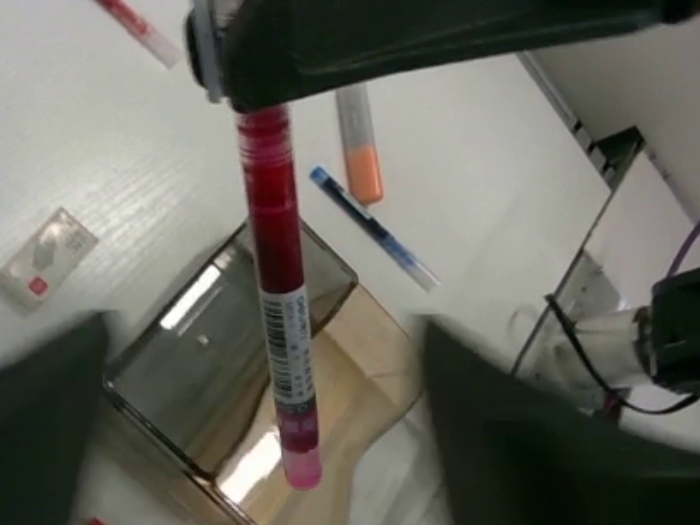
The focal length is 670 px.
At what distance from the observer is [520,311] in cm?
63.0

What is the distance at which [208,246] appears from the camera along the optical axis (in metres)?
0.454

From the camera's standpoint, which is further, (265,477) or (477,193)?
(477,193)

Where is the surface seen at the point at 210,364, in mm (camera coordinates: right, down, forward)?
(-91, 66, 431)

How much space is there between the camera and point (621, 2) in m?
0.118

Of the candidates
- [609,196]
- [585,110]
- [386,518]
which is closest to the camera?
[386,518]

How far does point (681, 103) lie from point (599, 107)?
88 mm

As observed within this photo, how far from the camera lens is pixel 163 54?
46.7cm

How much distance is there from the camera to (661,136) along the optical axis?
32.11 inches

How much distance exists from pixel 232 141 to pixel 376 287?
159 millimetres

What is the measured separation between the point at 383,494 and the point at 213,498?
6.79 inches

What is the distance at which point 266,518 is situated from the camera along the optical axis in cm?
42.7

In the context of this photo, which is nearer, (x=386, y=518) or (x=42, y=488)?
(x=42, y=488)

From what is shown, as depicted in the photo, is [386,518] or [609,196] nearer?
[386,518]

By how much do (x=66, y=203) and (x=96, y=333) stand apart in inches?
12.03

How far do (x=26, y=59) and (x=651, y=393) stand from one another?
64.7cm

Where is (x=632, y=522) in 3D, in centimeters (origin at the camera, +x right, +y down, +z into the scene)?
(2.1, 1.9, 5.2)

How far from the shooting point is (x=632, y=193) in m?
0.785

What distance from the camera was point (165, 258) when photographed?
43.2 cm

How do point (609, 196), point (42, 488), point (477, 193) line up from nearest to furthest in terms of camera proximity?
1. point (42, 488)
2. point (477, 193)
3. point (609, 196)

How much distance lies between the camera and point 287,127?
113mm

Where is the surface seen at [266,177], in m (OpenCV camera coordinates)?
(-0.015, -0.015, 0.115)

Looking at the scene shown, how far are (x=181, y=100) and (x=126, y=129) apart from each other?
0.050 meters
